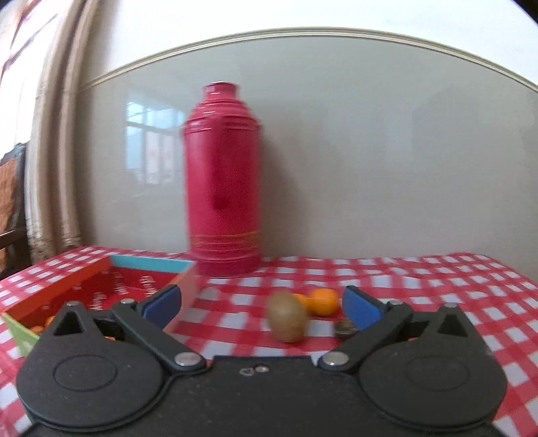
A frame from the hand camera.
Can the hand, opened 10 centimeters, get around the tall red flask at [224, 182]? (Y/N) N
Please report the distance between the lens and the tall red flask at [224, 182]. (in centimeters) Looks like 40.4 centimeters.
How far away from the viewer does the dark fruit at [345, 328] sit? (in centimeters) It's roughly 24.5 centimeters from the lens.
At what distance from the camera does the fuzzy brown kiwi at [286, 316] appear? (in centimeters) 24.5 centimeters.
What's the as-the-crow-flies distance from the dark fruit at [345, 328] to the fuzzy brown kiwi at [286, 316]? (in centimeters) It comes to 6.6 centimeters.
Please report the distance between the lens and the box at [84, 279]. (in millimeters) Somewhere near 304 millimeters.
